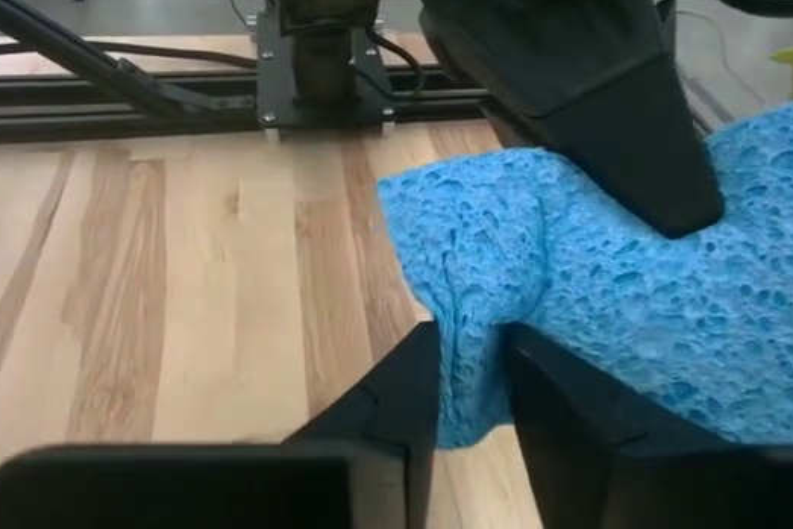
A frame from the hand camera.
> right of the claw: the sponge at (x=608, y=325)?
yep
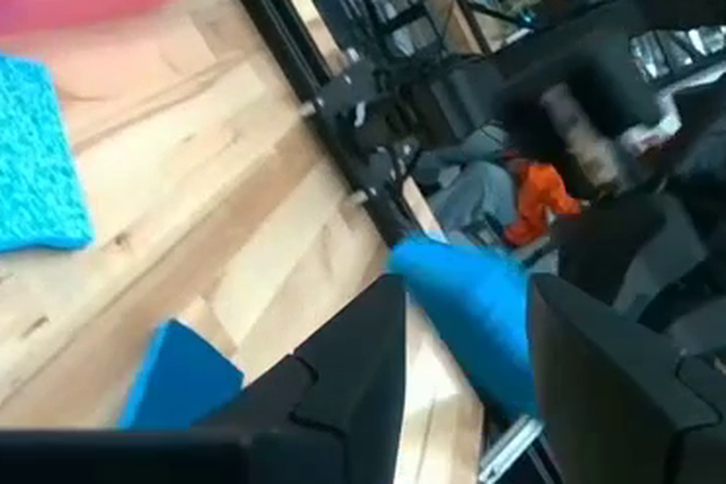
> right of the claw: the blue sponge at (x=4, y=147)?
nope
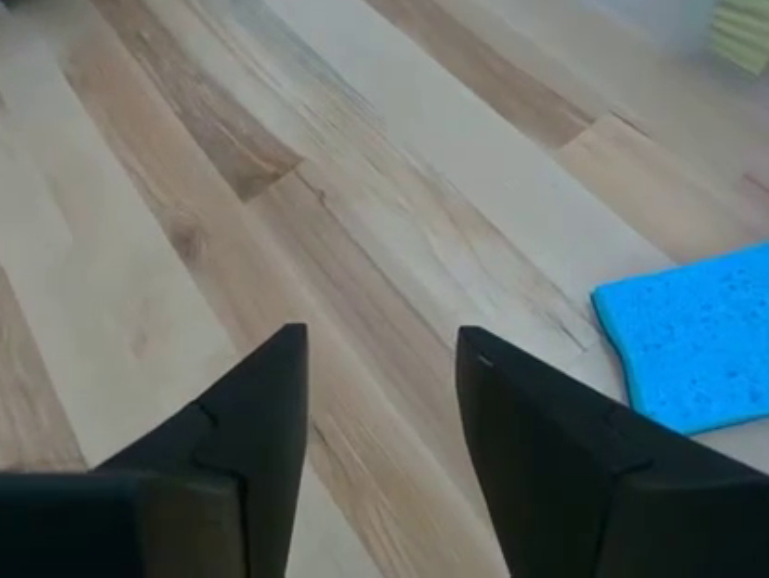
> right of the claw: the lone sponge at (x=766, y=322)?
yep
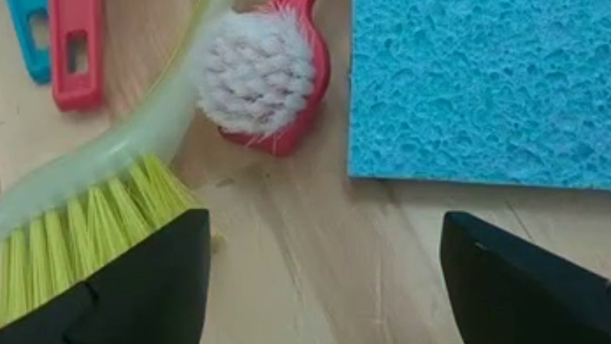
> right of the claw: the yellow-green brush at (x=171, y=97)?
nope
